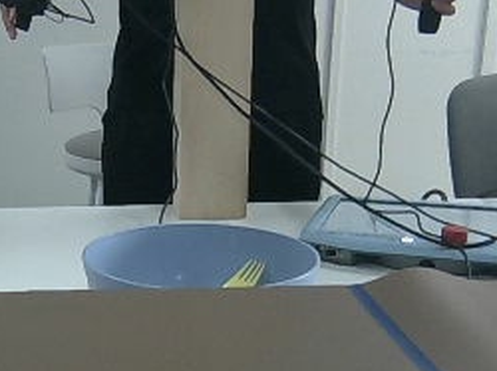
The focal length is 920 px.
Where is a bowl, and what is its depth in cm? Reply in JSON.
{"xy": [164, 254], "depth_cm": 84.0}
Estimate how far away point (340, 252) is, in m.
1.046
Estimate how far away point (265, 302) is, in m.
0.641
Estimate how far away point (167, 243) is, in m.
0.844
